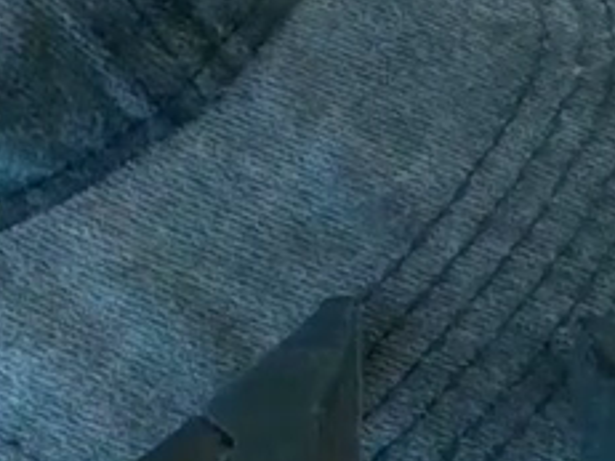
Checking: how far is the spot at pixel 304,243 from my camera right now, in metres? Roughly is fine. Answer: 0.13
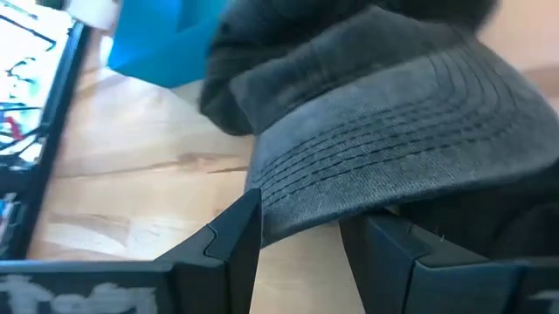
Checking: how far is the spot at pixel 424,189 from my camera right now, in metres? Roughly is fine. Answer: 0.08
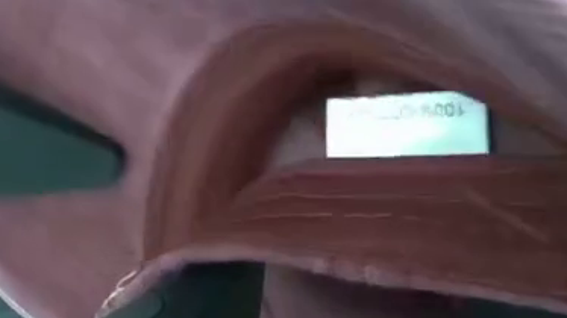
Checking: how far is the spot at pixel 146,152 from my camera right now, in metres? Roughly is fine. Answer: 0.13
